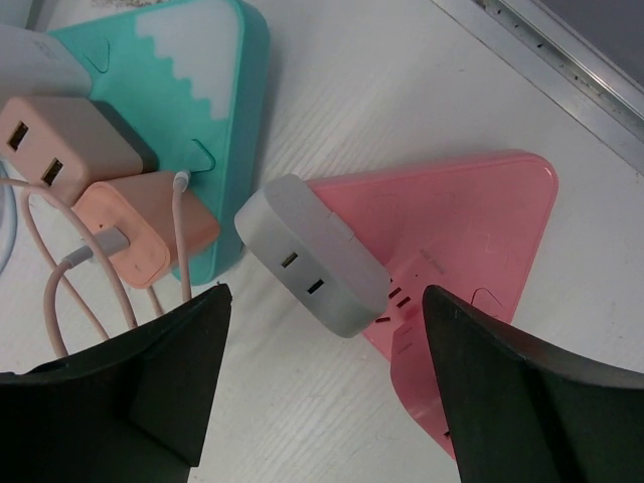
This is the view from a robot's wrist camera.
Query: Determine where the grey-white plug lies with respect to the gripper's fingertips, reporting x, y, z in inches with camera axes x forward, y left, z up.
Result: [-0.7, 0.2, 0.6]
